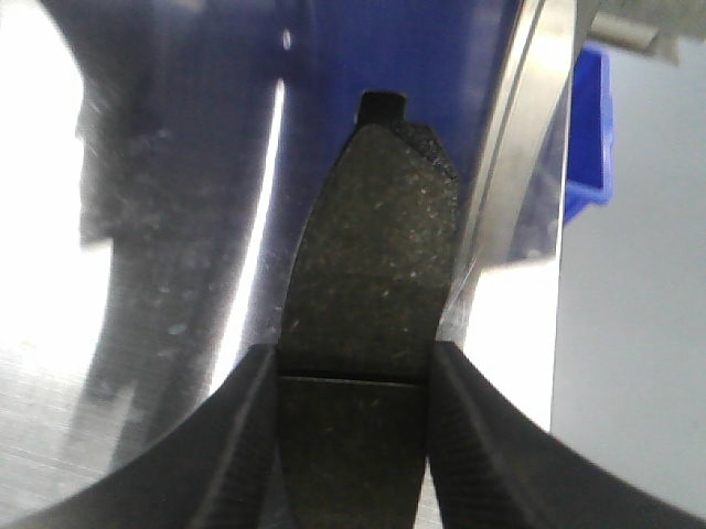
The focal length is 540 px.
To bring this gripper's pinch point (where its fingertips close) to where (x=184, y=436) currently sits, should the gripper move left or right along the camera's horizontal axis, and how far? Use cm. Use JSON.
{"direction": "left", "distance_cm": 2.4}

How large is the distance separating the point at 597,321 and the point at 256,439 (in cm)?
124.6

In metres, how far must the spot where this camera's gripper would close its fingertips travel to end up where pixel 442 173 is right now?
0.051

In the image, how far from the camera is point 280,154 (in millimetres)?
385

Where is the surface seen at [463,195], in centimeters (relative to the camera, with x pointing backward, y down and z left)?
(-35.8, -3.4, -7.4)

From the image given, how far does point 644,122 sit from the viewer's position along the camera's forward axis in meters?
1.496

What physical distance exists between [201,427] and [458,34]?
43.7cm

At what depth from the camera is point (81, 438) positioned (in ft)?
0.944

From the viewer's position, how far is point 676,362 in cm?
115.9

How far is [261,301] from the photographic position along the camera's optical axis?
32.7cm

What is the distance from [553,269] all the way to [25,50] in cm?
42.9

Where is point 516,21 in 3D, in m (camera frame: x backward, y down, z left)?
(-0.460, -0.190, -0.138)

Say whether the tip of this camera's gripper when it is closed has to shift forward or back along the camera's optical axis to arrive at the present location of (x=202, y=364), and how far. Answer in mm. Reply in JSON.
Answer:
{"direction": "forward", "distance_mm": 187}

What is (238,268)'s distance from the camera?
13.30 inches

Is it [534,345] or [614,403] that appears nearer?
[534,345]

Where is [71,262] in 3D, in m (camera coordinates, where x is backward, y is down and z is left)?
(-0.338, 0.009, 0.173)

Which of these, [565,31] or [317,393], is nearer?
[317,393]

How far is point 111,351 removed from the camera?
31.0cm

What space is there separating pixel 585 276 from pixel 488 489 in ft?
4.168

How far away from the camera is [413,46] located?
1.461 ft

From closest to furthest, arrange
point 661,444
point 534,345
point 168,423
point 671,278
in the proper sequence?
point 168,423 → point 534,345 → point 661,444 → point 671,278

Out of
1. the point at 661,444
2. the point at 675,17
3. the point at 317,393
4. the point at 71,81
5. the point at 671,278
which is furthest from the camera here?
the point at 671,278

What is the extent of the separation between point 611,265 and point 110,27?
118.1cm

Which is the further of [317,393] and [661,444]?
[661,444]

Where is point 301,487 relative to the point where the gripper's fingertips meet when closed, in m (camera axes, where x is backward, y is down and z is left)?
(-0.003, 0.024, 0.011)

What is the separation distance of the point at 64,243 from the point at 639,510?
0.355 meters

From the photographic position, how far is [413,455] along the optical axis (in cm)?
11.9
